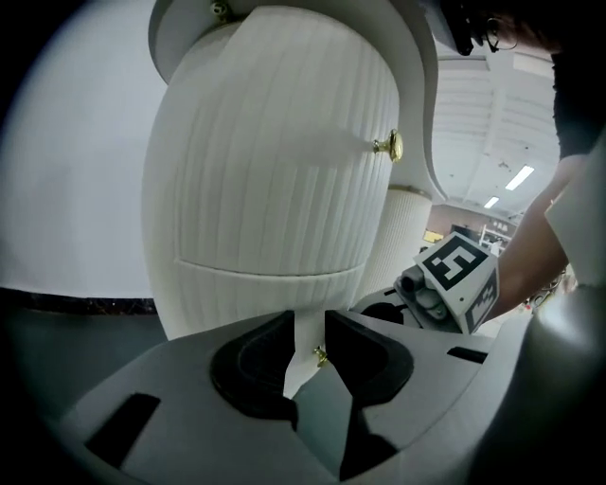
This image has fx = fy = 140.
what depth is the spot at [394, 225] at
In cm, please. 60.4 centimetres
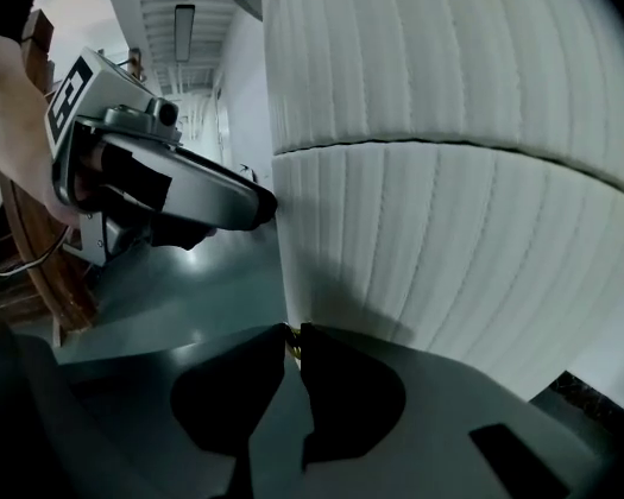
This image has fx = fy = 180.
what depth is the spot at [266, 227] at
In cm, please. 143.2 centimetres
